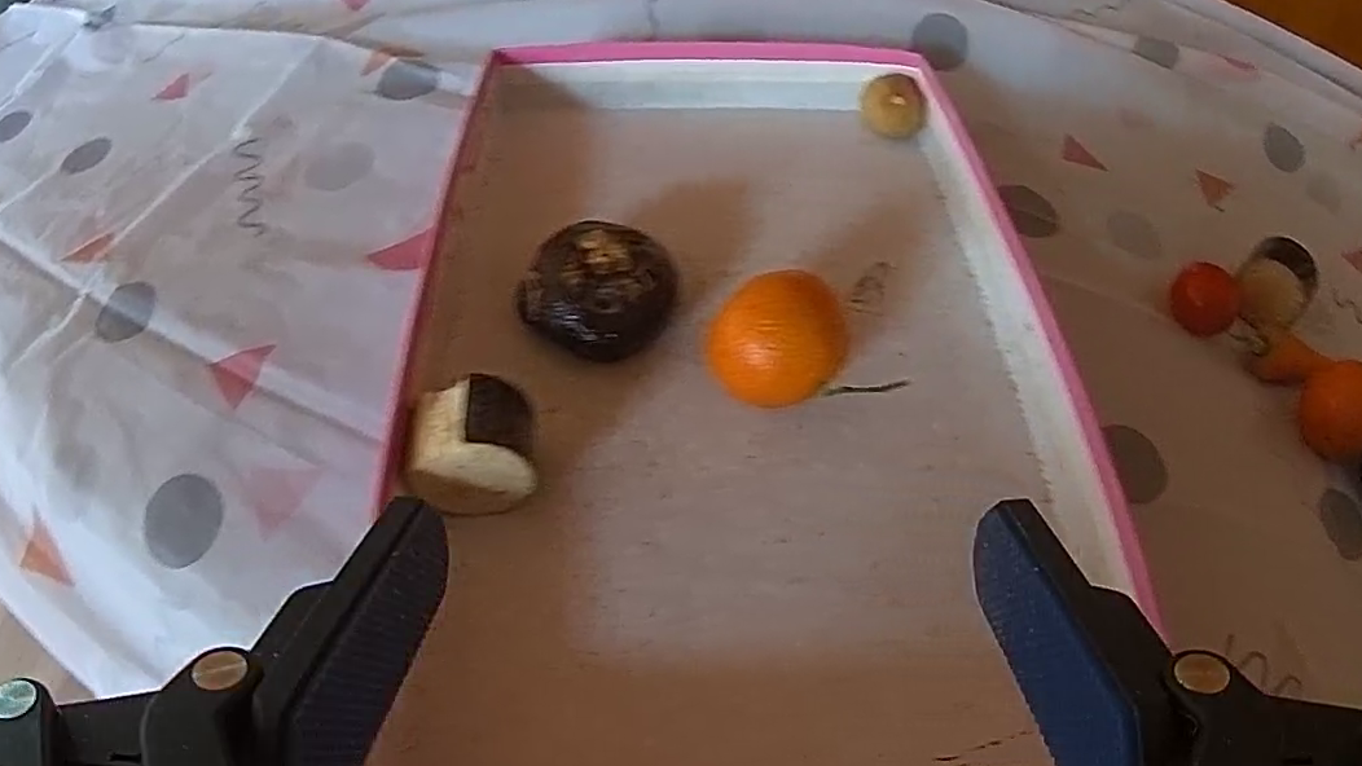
Operator: Is a gripper opening of 8 centimeters too small to fit around the dark fruit @ (597, 289)?
Robot: no
Operator: Horizontal direction for moving the red tomato @ (1202, 294) to the small yellowish fruit @ (892, 101)? (left/right)
Robot: left
Operator: The red tomato @ (1202, 294) stays put; if you carried the pink-rimmed tray @ (719, 663) there, would you move it right or left across the image?
Robot: right
Operator: The small yellowish fruit @ (892, 101) is where the pink-rimmed tray @ (719, 663) needs to go. Does it have to move closer to the camera or farther from the camera?
Robot: farther
